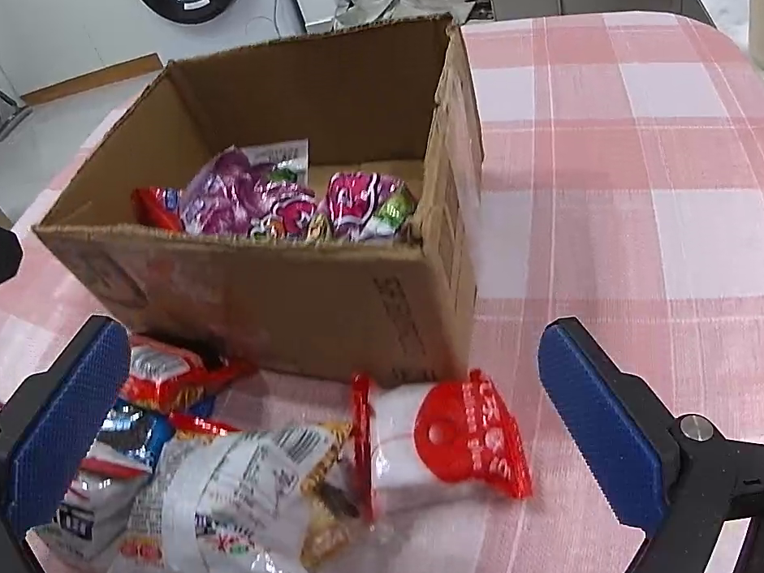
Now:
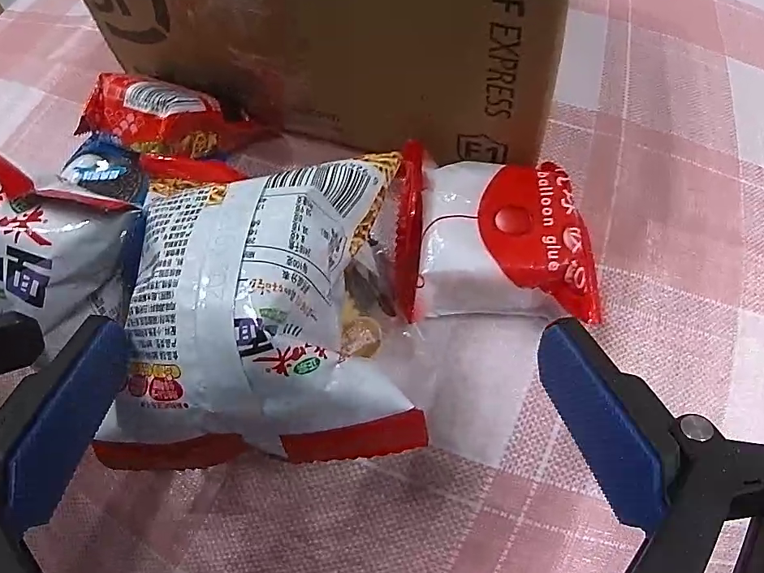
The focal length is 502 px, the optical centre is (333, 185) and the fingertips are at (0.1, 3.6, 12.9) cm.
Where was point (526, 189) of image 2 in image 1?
[453, 403]
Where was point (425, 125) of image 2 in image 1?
[367, 361]
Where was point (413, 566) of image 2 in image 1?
out of view
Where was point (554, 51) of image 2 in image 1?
[440, 312]
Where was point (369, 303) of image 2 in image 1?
[339, 511]
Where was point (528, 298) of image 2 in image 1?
[466, 488]
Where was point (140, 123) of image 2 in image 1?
[140, 386]
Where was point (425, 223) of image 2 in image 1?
[372, 446]
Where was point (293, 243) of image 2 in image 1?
[246, 475]
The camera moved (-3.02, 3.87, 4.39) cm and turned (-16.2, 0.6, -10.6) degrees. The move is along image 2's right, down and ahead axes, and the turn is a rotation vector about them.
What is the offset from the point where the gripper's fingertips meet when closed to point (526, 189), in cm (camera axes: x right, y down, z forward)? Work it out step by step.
Match in image 1: (453, 403)
Lens distortion: large, but it has little effect on this depth
With the camera's turn undone = (453, 403) rotated by (16.2, -0.6, 10.6) degrees = (412, 265)
Disparity in x = 412 - 526 = -114 px
Pixels from centre = 412 - 333 = 79 px
Depth = (focal length * move right - pixels from centre * move ahead) / disparity = (502 * (-3.02) - 79 * 4.39) / (-114) = (-1516.04 - 346.81) / (-114) = -1862.85 / (-114) = 16.3 cm
Right of the camera ~ 6.6 cm
Down from the camera ~ 0.1 cm
Offset = (right, down, depth) - fingertips = (6.6, 0.1, 16.3) - (0.1, 3.6, 12.9) = (6.5, -3.5, 3.4) cm
Between the fingers? no
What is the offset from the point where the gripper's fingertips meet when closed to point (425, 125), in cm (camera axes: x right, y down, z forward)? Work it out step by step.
Match in image 1: (367, 361)
Lens distortion: too large to triangulate
Estimated depth ~ 17.3 cm
Right of the camera = (x - centre x) * depth / focal length = (425 - 333) * 17.3 / 502 = 3.2 cm
Down from the camera = (y - centre y) * depth / focal length = (125 - 185) * 17.3 / 502 = -2.1 cm
Offset = (right, down, depth) - fingertips = (3.2, -2.1, 17.3) - (0.1, 3.6, 12.9) = (3.1, -5.7, 4.4) cm
Between the fingers? no
